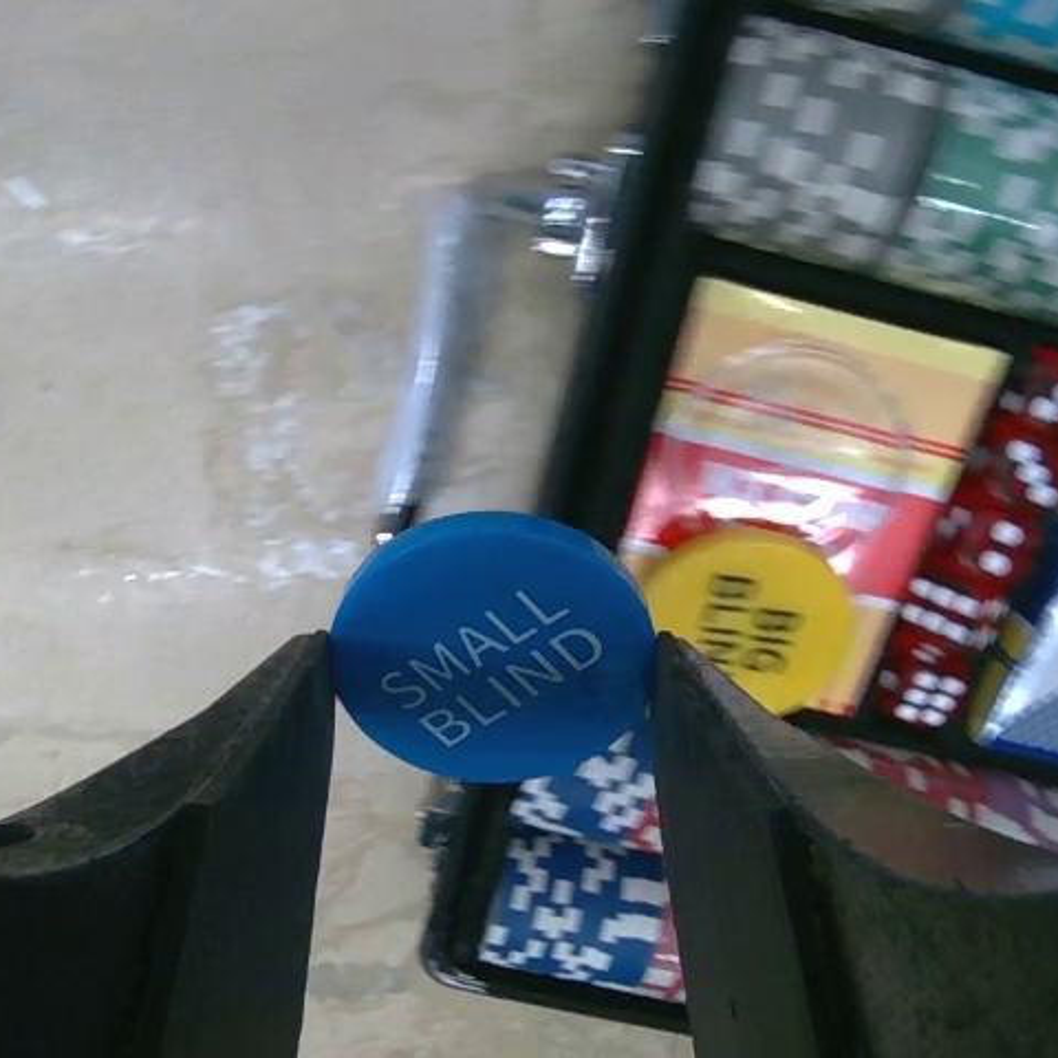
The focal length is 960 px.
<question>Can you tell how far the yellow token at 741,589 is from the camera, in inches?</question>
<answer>8.2</answer>
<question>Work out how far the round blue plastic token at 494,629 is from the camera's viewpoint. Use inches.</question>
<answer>5.5</answer>
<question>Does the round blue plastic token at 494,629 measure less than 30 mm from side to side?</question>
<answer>No</answer>
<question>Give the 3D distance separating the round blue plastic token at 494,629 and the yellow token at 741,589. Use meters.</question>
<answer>0.086</answer>
